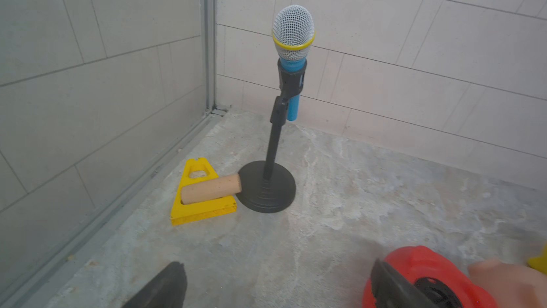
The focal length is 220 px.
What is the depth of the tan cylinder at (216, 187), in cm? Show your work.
Actual size ≈ 8.8 cm
Edges: (180, 197), (240, 182)
Size in pixels = √((240 − 180)² + (197 − 182)²) = 62 px
Depth = focal length × actual size ÷ size in pixels = 220 × 8.8 ÷ 62 = 31.2 cm
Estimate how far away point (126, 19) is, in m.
0.327
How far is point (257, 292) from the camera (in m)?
0.261
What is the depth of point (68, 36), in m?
0.264
